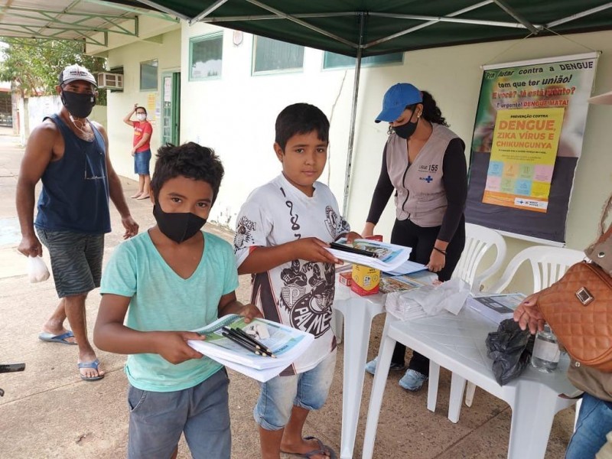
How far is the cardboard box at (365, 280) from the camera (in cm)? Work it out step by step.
Edges: (363, 265), (363, 296)
Actual size across the view ≈ 14.9 cm
Size in pixels = 296 - 265 = 31 px
Focal length ≈ 420 px
Distance from the camera = focal length * actual size / size in pixels = 420 * 14.9 / 31 = 201.9 cm
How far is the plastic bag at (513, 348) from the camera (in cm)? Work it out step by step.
Edges: (507, 318), (506, 384)
Actual size across the view ≈ 23.0 cm
Size in pixels = sqrt((507 - 506)^2 + (384 - 318)^2) = 66 px
Distance from the camera = focal length * actual size / size in pixels = 420 * 23.0 / 66 = 146.4 cm
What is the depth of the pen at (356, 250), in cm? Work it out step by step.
Edges: (329, 244), (377, 254)
Actual size across the view ≈ 18.2 cm
Size in pixels = sqrt((377 - 329)^2 + (254 - 244)^2) = 49 px
Distance from the camera = focal length * actual size / size in pixels = 420 * 18.2 / 49 = 156.0 cm
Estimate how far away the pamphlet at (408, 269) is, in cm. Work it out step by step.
Edges: (385, 273), (424, 265)
Actual size across the view ≈ 22.3 cm
Size in pixels = sqrt((424 - 385)^2 + (273 - 265)^2) = 40 px
Distance from the camera = focal length * actual size / size in pixels = 420 * 22.3 / 40 = 234.2 cm
